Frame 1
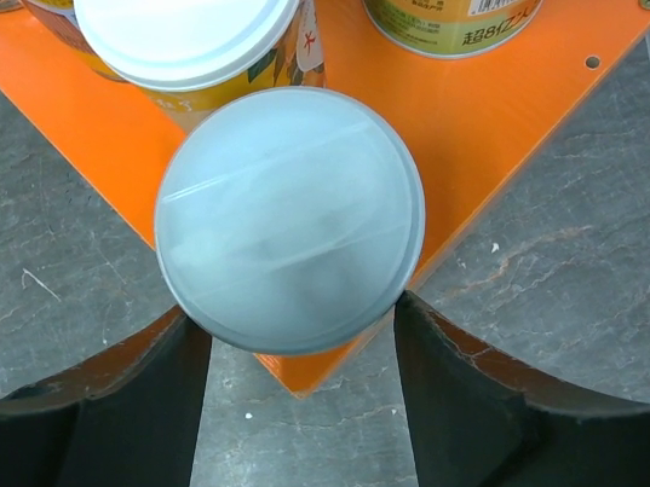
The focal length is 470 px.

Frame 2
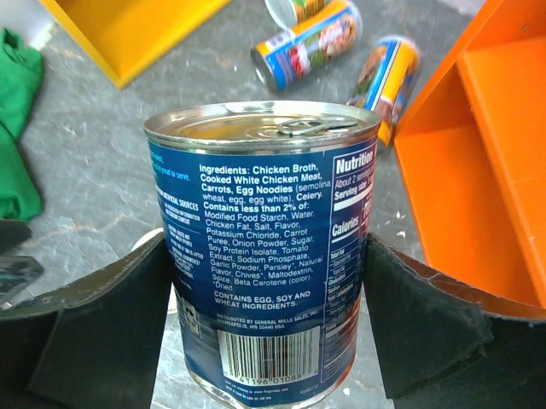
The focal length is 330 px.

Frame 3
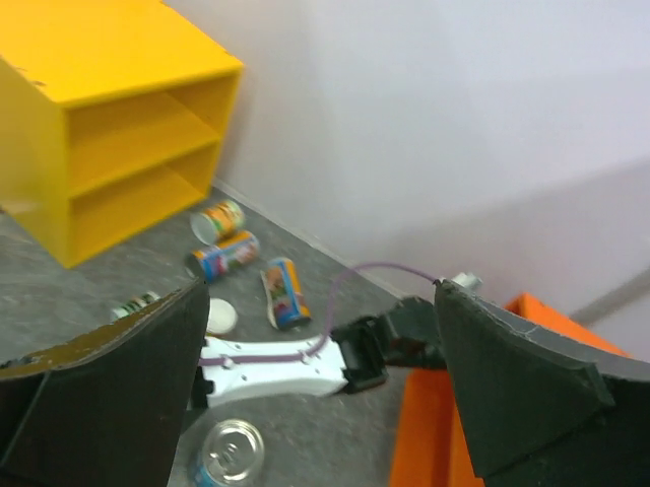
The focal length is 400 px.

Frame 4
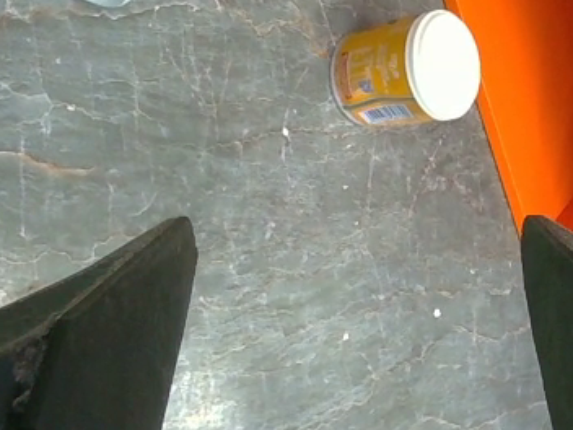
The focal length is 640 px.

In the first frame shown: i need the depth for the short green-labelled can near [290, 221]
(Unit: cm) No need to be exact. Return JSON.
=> {"result_cm": 11}
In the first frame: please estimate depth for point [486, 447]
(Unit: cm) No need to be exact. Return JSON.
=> {"result_cm": 8}
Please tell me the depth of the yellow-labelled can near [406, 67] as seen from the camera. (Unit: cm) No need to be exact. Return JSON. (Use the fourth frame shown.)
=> {"result_cm": 35}
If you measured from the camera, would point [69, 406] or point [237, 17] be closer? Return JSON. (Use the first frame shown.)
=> {"result": "point [69, 406]"}
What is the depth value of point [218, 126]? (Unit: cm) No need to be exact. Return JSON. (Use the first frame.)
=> {"result_cm": 12}
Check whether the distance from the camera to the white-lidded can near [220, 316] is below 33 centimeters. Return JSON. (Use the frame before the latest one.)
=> {"result": false}
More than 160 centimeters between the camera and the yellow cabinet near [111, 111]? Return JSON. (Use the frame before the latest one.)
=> {"result": false}
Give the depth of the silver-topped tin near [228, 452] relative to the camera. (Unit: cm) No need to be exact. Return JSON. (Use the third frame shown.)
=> {"result_cm": 53}
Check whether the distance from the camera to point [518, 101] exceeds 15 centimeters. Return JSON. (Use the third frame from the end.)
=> {"result": true}
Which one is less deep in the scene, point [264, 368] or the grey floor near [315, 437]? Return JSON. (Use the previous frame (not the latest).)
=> {"result": "point [264, 368]"}
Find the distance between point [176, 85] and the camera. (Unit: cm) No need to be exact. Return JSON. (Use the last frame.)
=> {"result_cm": 34}
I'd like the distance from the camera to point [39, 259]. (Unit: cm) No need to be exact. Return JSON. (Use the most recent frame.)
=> {"result_cm": 30}
